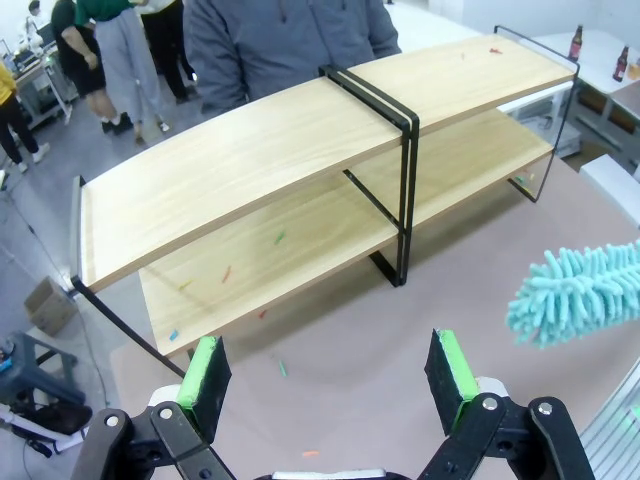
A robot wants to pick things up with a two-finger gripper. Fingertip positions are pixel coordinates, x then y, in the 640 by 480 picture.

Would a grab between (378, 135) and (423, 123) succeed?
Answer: No

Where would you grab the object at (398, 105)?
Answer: [[358, 114], [401, 98]]

